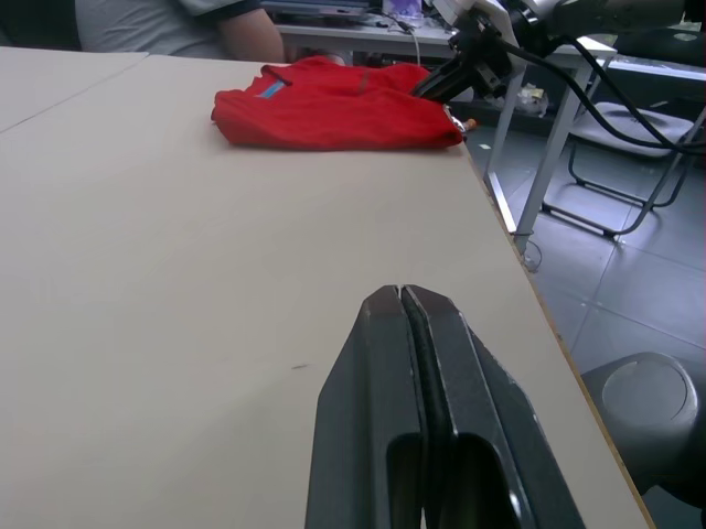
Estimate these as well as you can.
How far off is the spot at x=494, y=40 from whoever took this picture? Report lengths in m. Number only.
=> 0.383
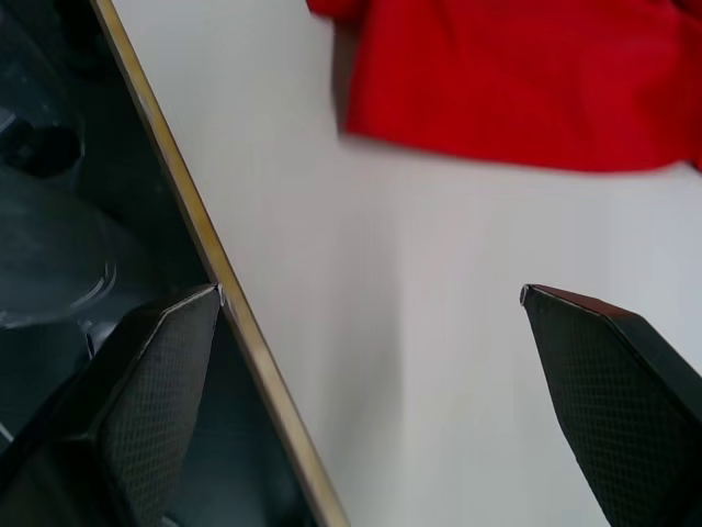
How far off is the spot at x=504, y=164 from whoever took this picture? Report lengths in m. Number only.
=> 0.182
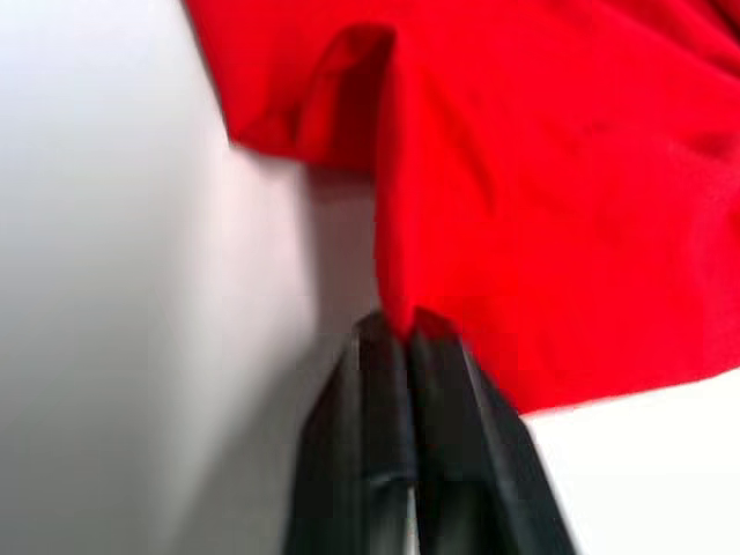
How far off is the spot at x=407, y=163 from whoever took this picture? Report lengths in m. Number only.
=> 0.105
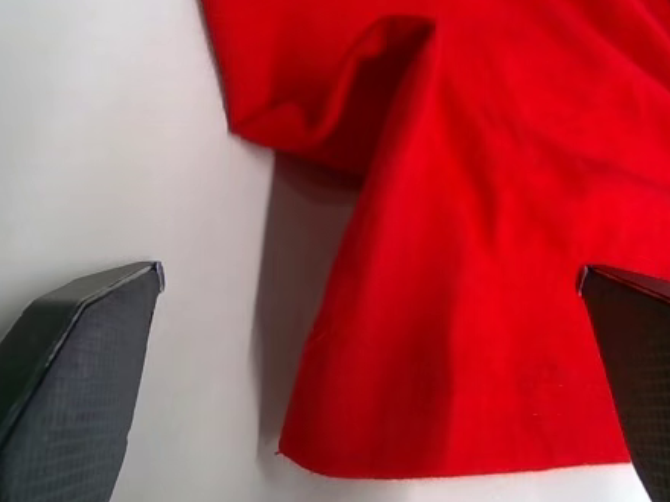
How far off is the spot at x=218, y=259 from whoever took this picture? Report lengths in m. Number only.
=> 0.111
